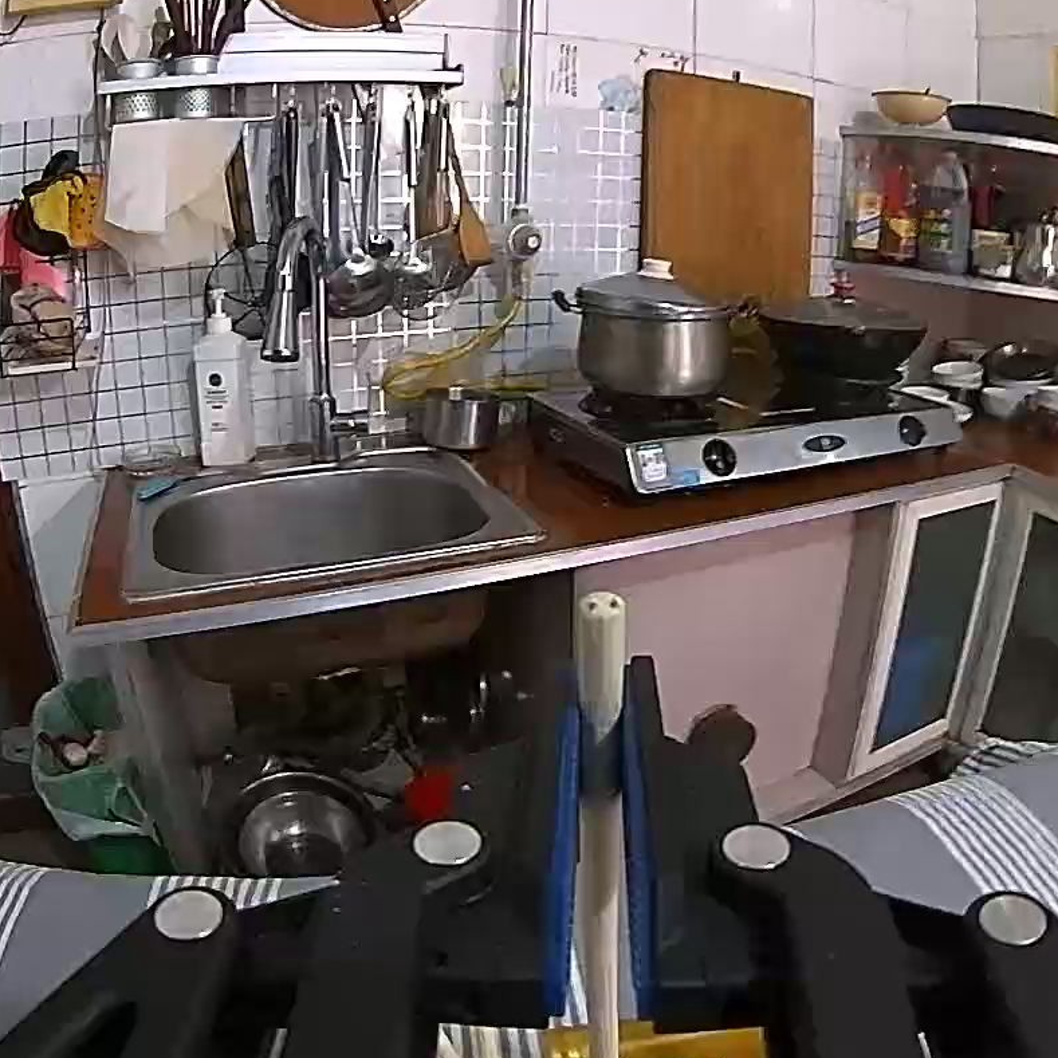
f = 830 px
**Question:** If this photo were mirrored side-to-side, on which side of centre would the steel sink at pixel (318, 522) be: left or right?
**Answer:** right

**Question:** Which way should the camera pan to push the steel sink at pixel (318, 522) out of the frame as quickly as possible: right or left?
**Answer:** right

